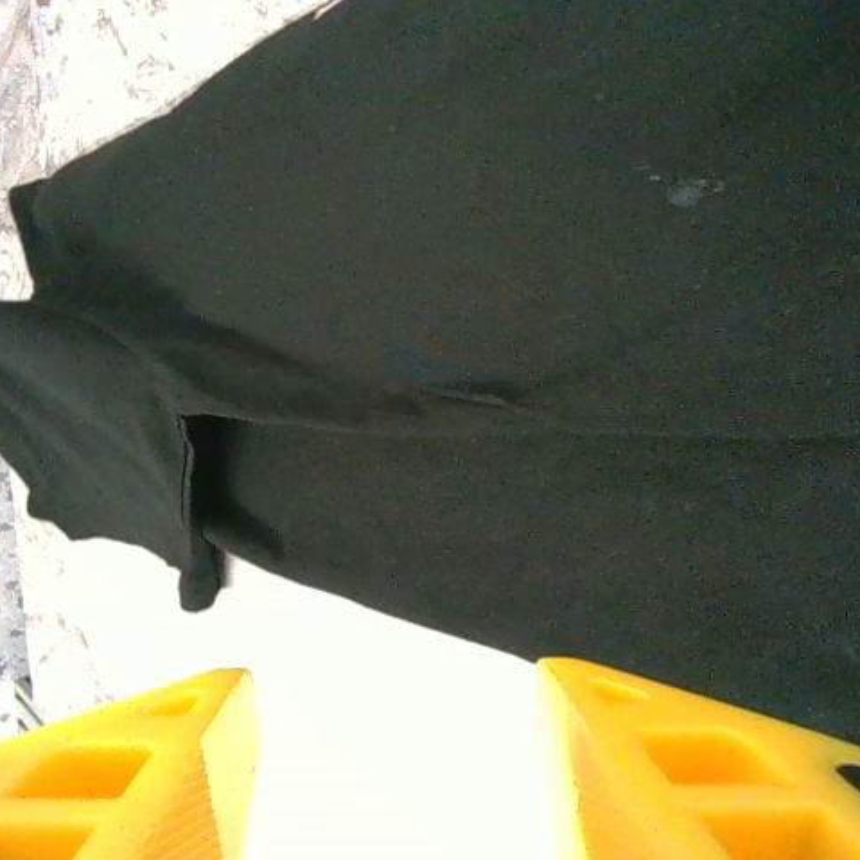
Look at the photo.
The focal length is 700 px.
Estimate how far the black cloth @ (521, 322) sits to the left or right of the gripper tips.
right: 4.1 centimeters
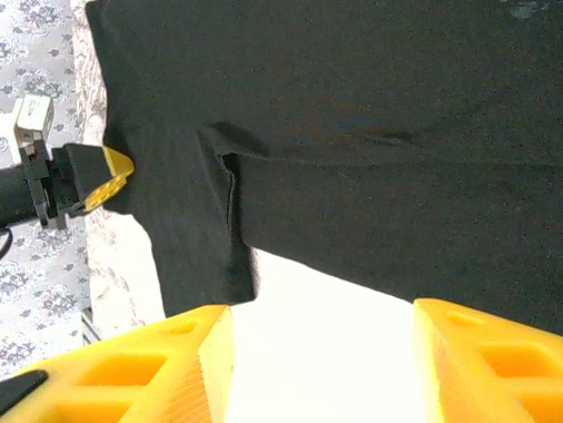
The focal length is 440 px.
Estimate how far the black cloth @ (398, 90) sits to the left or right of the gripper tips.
right: 4.0 centimeters
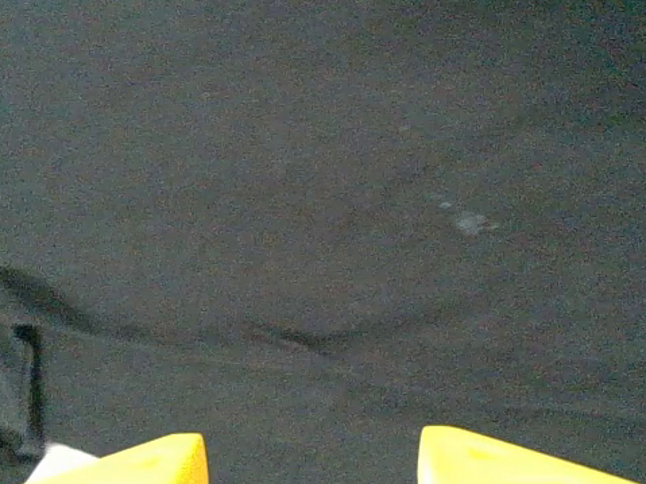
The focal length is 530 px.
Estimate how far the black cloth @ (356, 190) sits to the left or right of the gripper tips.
right: 1.8 centimeters
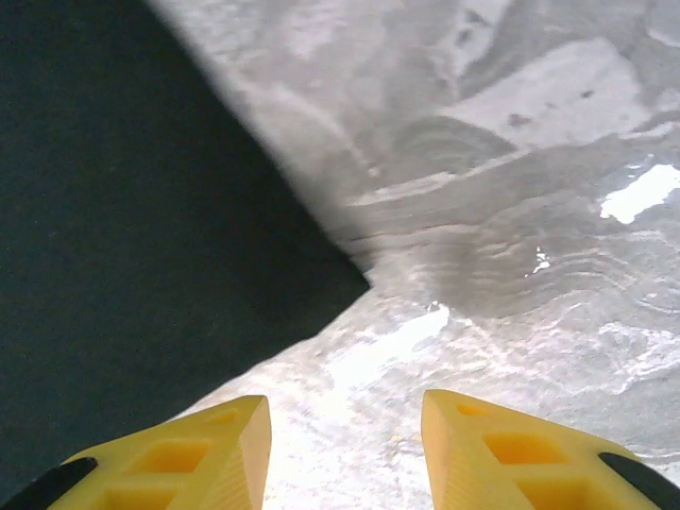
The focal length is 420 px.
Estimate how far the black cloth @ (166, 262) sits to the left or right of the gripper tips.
left: 5.2 centimeters
